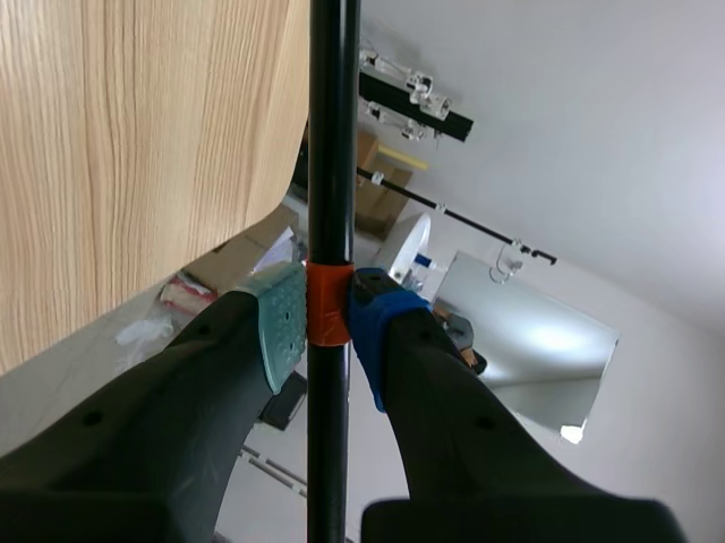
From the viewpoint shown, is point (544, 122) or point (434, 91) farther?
point (434, 91)

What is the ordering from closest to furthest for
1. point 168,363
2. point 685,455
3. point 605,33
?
1. point 168,363
2. point 605,33
3. point 685,455

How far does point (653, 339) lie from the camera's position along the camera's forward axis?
2190 mm

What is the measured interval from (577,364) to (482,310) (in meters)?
0.53

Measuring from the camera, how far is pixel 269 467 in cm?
187.7

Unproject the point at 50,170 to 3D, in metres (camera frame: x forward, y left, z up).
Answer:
(0.208, 0.152, 0.047)

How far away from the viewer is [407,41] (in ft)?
5.14

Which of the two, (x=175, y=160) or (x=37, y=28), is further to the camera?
(x=175, y=160)

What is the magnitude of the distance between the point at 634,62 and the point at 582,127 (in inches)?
11.53

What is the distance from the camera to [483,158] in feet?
6.29

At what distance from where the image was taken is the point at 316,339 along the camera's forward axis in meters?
0.12

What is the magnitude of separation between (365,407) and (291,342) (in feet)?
7.13

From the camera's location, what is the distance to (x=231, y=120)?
0.32 metres

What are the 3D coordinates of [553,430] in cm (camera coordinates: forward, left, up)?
(211.6, -88.3, -78.0)

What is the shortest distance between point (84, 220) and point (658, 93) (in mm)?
1504

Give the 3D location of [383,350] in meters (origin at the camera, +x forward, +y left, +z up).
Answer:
(0.099, -0.003, -0.018)

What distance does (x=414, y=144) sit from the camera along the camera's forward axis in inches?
81.92

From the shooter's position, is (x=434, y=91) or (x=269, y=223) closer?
(x=434, y=91)

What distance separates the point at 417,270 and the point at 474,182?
0.53 metres

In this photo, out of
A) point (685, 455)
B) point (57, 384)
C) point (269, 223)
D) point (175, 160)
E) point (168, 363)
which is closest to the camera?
point (168, 363)

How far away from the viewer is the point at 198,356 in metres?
0.08

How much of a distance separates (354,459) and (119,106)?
7.060 feet

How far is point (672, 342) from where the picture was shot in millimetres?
2180
